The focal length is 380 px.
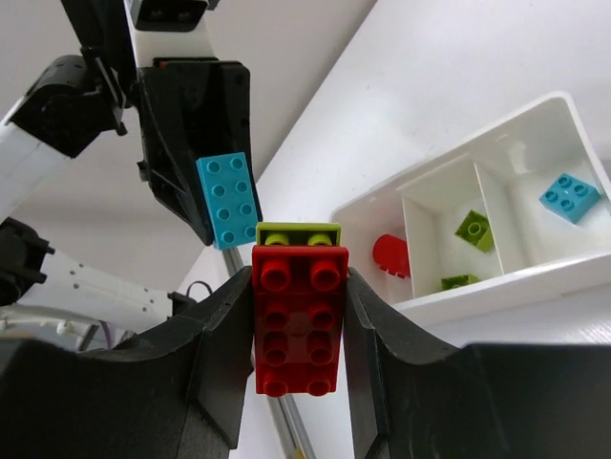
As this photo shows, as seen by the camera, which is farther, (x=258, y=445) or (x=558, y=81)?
(x=258, y=445)

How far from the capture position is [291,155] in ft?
2.525

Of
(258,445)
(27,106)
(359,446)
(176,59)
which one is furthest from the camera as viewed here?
(258,445)

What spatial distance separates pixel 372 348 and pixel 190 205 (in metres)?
0.221

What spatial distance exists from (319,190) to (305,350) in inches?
20.84

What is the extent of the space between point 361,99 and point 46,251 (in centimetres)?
52.7

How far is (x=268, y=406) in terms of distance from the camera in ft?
1.830

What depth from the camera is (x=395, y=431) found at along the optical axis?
0.061 metres

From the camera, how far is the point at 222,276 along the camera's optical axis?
79.7 centimetres

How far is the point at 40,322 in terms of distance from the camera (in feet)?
4.393

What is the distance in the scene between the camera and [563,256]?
331mm

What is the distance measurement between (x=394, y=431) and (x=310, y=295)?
6.9 centimetres

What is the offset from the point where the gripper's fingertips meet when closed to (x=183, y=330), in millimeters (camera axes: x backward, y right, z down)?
(65, -23, 4)

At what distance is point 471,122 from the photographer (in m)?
0.461

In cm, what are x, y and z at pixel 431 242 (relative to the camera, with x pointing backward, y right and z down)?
(-42.4, 13.2, 1.8)

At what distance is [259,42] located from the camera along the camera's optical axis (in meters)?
0.709

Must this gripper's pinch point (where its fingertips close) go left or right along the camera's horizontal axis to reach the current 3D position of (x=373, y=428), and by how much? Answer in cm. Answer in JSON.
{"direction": "right", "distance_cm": 1.7}

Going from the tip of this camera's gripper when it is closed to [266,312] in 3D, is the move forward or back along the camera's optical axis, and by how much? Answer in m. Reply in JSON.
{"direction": "back", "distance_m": 0.023}

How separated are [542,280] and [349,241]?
223mm

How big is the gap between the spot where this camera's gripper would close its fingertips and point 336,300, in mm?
24

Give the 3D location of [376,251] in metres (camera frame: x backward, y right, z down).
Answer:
(-0.456, 0.076, 0.031)

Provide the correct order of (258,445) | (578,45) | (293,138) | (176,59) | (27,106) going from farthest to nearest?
(293,138), (258,445), (578,45), (27,106), (176,59)

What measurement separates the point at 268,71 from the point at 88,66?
49.5 cm

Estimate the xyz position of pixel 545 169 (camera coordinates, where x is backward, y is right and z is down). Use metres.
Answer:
(-0.368, 0.230, -0.056)

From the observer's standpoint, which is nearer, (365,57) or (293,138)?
(365,57)

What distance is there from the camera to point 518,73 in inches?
17.05
